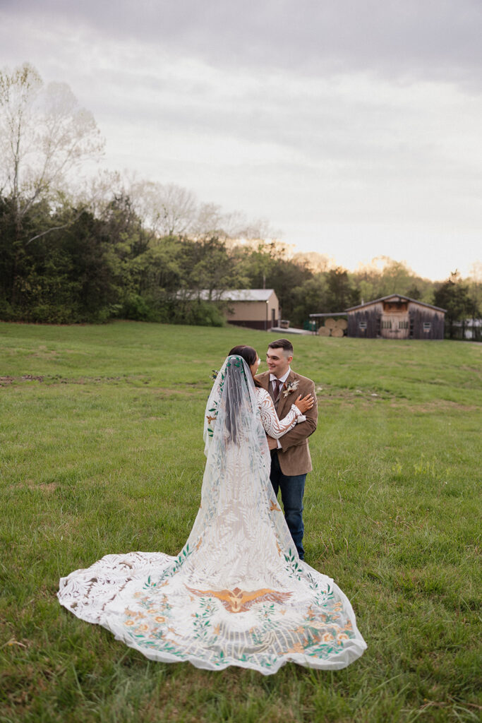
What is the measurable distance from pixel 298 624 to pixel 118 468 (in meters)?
4.50

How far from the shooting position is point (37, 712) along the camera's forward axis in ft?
9.00

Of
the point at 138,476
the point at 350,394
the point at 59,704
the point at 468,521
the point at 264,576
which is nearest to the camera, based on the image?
the point at 59,704

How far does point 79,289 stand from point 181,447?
32.1m

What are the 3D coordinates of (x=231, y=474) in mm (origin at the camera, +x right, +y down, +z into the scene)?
(-82, 1005, 4102)

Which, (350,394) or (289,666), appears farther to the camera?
(350,394)

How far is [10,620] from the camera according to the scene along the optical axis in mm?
3516

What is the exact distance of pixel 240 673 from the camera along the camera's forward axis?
3084mm

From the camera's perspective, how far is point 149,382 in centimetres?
1672

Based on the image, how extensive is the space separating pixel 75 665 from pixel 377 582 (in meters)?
2.63

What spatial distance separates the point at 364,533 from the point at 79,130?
3812 cm

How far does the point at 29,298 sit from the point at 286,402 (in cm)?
3496

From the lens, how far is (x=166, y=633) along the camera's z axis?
3350 millimetres

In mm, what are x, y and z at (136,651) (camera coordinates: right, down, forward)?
(-742, 2057, 3262)

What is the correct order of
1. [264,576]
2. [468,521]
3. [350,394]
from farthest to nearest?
[350,394] → [468,521] → [264,576]

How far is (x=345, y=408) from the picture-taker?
14180 millimetres

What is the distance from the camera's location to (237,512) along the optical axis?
404cm

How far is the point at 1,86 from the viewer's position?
32562 millimetres

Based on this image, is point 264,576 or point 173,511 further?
point 173,511

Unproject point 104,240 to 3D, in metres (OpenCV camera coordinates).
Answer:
(-12.47, -11.03, 41.84)

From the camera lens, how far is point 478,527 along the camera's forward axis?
17.8ft

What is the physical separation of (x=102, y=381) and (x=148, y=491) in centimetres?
1076

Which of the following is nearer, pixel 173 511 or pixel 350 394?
pixel 173 511
